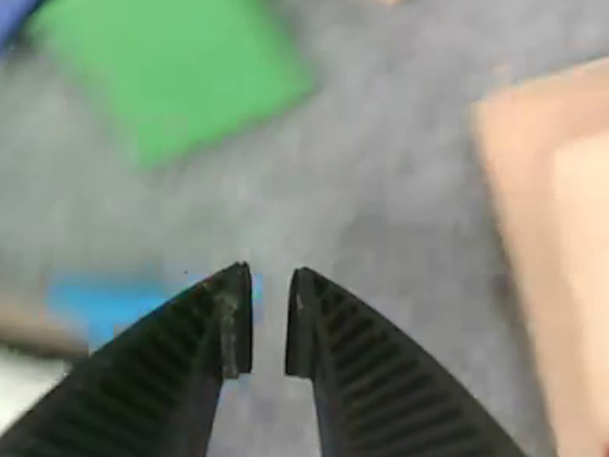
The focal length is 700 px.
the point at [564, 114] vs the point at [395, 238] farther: the point at [395, 238]
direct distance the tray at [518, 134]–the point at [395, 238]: 1.4 inches
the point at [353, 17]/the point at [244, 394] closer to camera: the point at [353, 17]
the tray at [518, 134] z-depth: 5.1 inches
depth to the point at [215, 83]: 4.8 inches
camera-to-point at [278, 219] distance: 5.9 inches
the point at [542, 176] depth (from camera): 5.3 inches
